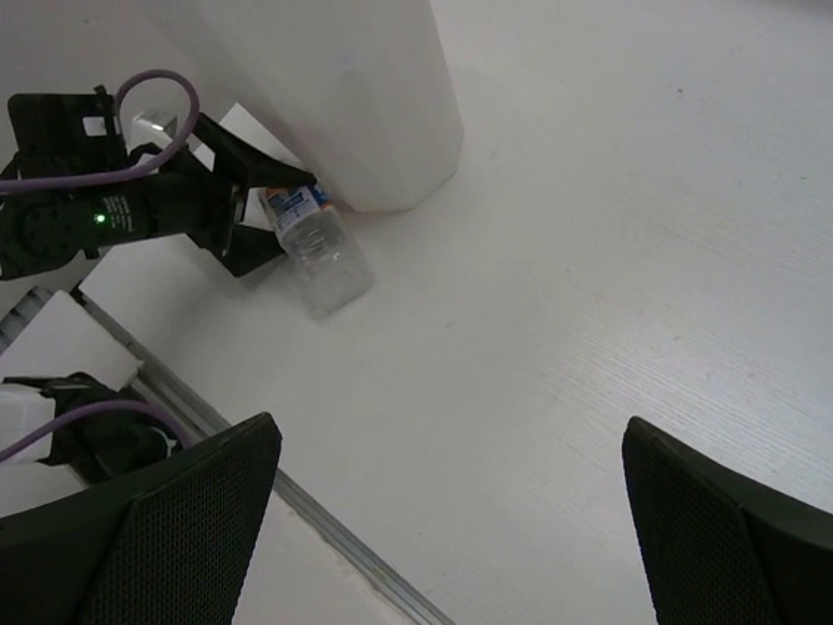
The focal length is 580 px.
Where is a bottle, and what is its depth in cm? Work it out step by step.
Location: (319, 250)
Edge pixels: (297, 189), (345, 305)
Size in pixels = √((345 - 297)² + (305 - 189)²) = 126 px
True size ≈ 12.6 cm
Depth = focal length · true size / size in pixels = 580 · 12.6 / 126 = 58.0 cm
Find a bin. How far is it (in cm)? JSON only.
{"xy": [340, 89], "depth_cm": 44.2}
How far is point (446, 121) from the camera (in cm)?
56.7
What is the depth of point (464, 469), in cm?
49.6
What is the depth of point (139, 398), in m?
0.62
